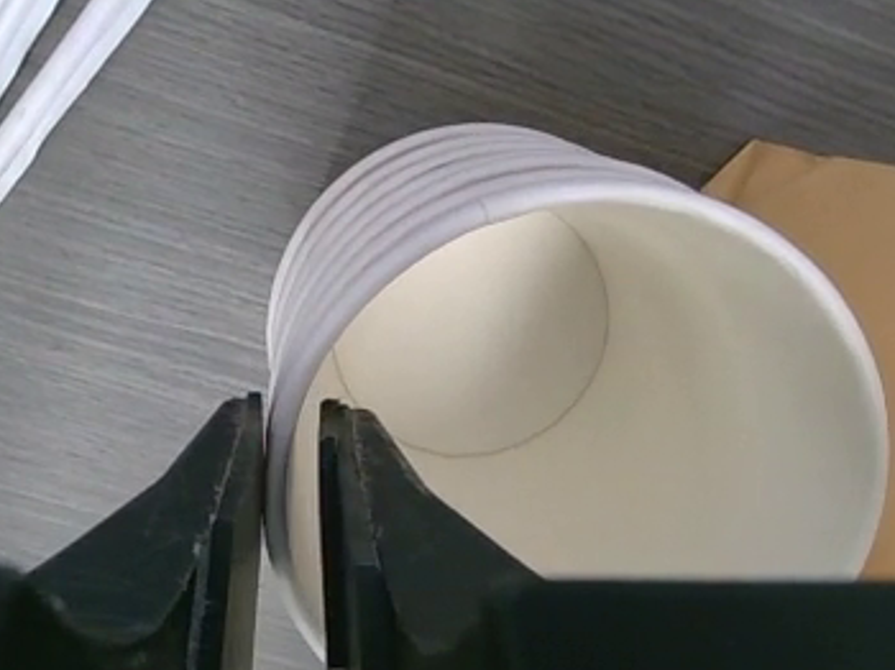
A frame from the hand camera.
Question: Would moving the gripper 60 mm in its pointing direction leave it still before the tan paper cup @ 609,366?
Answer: No.

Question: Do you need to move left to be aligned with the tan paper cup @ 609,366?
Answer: No.

